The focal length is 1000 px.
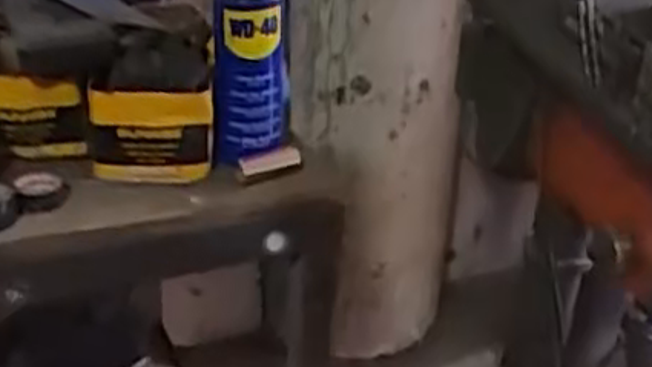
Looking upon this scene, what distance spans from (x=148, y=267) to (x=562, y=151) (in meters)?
0.63

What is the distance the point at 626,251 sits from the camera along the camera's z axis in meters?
1.17

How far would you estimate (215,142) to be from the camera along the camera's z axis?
96.0 cm

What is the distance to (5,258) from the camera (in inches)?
34.06

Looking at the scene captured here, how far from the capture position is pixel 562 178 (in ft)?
4.34

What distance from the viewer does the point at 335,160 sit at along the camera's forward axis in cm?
206.6

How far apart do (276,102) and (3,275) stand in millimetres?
298

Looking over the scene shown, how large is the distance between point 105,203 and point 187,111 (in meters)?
0.12

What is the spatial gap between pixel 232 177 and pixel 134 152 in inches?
3.82

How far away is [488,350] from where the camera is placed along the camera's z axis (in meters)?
2.32

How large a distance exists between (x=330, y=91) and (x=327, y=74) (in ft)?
0.14

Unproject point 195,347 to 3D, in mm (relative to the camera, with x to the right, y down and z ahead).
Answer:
(-287, 361, 2182)

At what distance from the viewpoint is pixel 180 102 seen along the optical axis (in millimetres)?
916

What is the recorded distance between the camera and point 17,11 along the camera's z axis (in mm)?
1082

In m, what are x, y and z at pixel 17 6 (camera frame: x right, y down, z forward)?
(-0.337, -0.192, 1.083)

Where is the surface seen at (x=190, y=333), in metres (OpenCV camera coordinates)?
(-0.294, 0.327, 2.155)

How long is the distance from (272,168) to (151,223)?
13.5 cm

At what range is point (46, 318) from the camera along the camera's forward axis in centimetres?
144.8

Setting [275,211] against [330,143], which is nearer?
[275,211]
